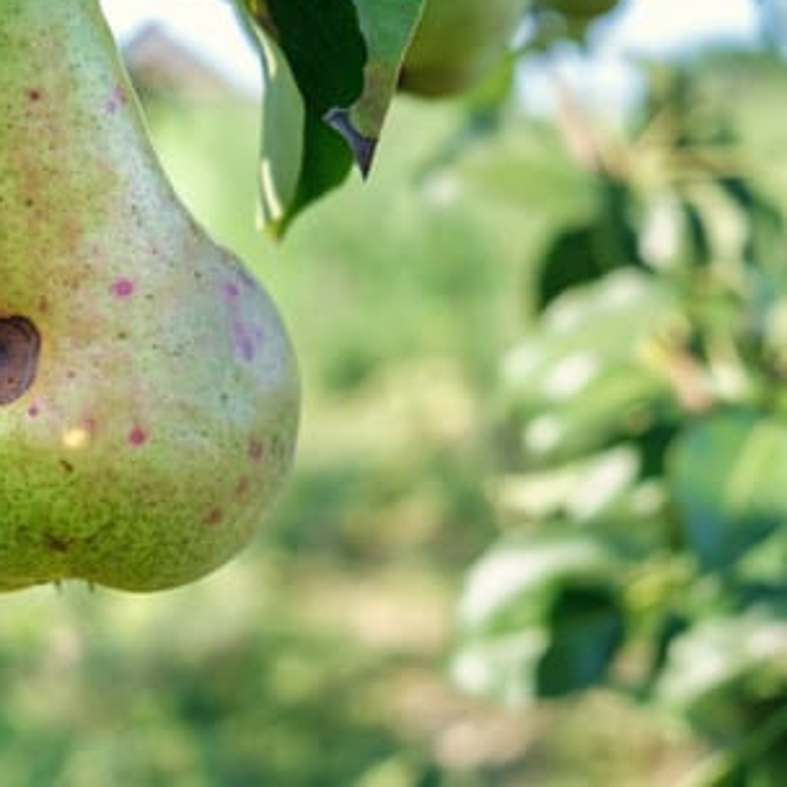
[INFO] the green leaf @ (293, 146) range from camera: 474 mm
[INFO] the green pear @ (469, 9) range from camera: 549 mm
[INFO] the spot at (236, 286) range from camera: 454 mm
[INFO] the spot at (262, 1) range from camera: 440 mm
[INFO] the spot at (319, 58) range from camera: 423 mm
